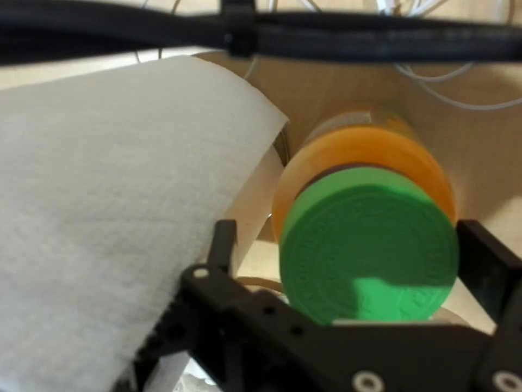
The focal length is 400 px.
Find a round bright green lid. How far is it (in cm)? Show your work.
Pixel: (370, 243)
Opposite edges: (280, 247), (456, 241)
Size in pixels = sqrt((456 - 280)**2 + (247 - 241)**2) = 176 px
Actual size ~ 6.5 cm
Distance = focal length * actual size / size in pixels = 400 * 6.5 / 176 = 14.8 cm
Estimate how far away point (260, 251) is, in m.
0.38
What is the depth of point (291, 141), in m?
0.34
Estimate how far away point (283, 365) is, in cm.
8.0
